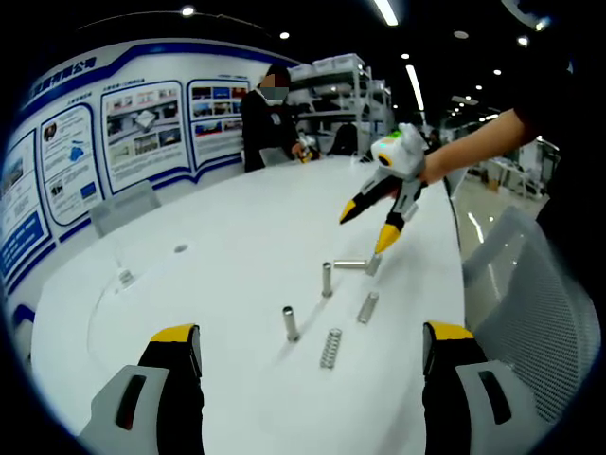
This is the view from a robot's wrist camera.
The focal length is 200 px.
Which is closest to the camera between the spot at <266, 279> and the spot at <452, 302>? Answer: The spot at <452, 302>
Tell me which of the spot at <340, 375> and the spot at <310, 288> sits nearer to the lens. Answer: The spot at <340, 375>
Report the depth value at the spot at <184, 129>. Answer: 66.0 in
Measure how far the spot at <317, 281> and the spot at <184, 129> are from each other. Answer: 89.6 in
